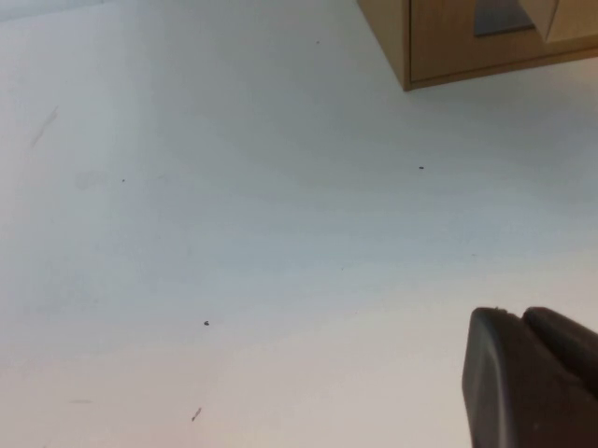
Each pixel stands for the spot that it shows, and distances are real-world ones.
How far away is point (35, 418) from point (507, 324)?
0.24m

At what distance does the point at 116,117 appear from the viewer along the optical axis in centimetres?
46.2

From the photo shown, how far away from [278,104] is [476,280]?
22.3 cm

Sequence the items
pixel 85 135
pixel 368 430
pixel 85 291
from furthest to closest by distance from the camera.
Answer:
pixel 85 135 → pixel 85 291 → pixel 368 430

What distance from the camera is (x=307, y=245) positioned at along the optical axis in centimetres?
31.9

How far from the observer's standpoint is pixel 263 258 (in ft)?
1.04

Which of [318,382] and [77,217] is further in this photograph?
[77,217]

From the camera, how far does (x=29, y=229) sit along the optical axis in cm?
37.3

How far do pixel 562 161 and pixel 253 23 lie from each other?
1.094 feet

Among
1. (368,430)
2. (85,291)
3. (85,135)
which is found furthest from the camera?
(85,135)

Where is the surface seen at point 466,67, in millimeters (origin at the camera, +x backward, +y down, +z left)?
(-409, -116, -118)

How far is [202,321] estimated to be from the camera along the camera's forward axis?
29.2 centimetres

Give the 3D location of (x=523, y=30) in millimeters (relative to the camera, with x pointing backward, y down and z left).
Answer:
(-394, -137, -153)

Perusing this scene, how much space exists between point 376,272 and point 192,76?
11.15 inches

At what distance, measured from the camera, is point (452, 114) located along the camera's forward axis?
388mm

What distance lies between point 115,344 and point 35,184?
0.18 m

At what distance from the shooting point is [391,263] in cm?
29.8

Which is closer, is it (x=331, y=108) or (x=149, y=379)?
(x=149, y=379)

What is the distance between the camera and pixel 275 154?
38.8cm

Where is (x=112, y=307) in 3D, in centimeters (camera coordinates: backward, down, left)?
(-31.0, 4.2, 10.2)

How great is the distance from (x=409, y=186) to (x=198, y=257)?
13.2cm

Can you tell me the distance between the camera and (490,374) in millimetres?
94

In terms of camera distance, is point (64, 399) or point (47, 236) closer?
point (64, 399)
